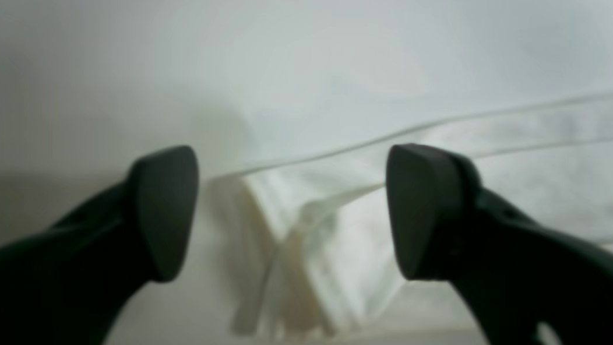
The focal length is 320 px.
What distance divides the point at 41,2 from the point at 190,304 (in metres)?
0.253

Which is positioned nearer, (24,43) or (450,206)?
(450,206)

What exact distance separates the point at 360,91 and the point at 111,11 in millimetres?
194

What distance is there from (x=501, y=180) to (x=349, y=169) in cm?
10.2

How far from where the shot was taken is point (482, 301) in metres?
0.074

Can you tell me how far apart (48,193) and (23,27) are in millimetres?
128

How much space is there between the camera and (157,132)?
8.82 inches

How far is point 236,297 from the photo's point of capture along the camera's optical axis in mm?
214

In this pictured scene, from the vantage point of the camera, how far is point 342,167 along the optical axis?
0.713 feet

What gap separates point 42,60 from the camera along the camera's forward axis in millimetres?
232

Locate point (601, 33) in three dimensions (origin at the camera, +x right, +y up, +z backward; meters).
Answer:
(0.201, 0.095, -0.220)

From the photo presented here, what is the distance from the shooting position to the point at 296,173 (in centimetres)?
21.8

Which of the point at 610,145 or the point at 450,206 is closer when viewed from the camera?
the point at 450,206

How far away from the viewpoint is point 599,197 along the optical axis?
8.31 inches

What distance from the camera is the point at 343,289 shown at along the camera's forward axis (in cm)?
21.1

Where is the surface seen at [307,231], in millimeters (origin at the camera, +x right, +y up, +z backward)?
(1, -40, -214)

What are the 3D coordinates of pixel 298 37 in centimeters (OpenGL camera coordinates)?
(-0.6, 9.6, -23.0)

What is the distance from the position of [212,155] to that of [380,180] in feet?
0.384

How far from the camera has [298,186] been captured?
0.218 meters

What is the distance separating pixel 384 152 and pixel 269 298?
0.416 feet
